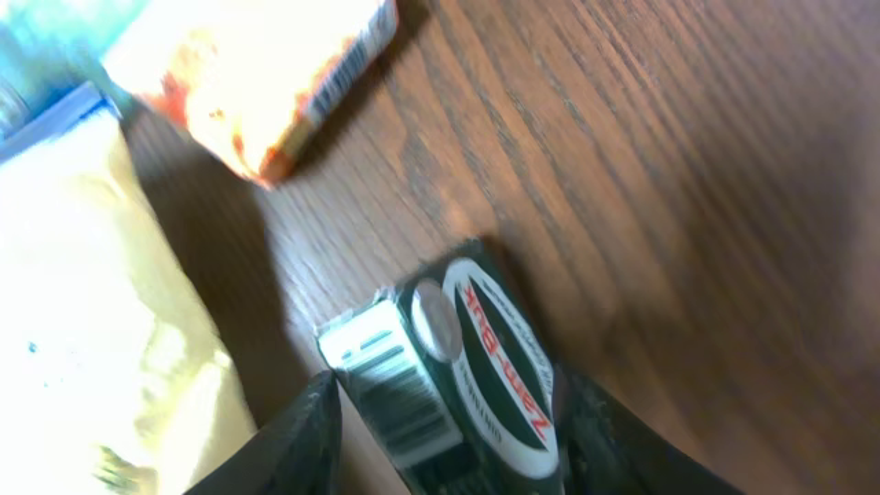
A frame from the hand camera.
I'm trying to aim at the cream snack bag at pixel x=242, y=66 — tell me the sideways and up/down shift. Roughly is fine.
=> 5 cm left / 7 cm up
Along the gripper's pointing direction, how far is the fingertip plane from the cream snack bag at pixel x=242, y=66? Roughly is fine.
=> 6 cm
Is the dark green Zam-Buk packet at pixel x=435, y=356 within a radius of 3 cm around the gripper fingertips?
=> yes
